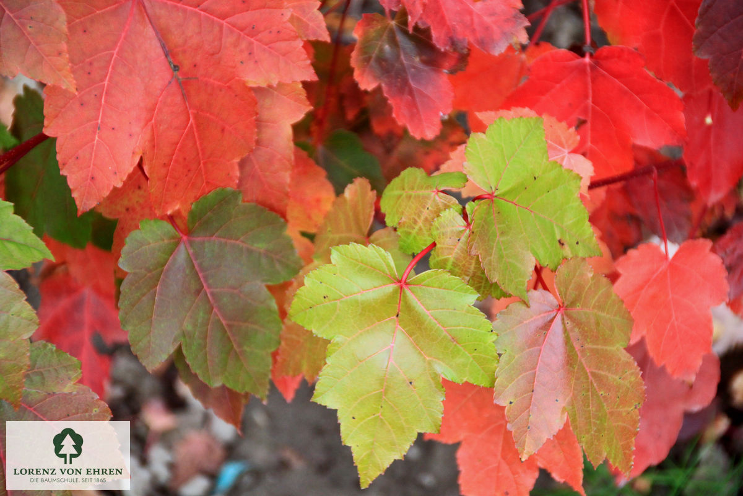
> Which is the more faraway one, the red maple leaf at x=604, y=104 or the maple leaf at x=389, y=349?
red maple leaf
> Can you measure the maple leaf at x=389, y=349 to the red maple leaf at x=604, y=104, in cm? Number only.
14.9
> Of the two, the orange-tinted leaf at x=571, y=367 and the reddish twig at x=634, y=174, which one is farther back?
reddish twig
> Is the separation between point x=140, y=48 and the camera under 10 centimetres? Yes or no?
no
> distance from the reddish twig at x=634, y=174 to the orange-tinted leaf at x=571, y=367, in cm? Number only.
10.8
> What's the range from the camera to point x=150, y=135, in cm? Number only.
23.0
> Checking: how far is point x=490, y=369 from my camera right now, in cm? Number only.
21.7
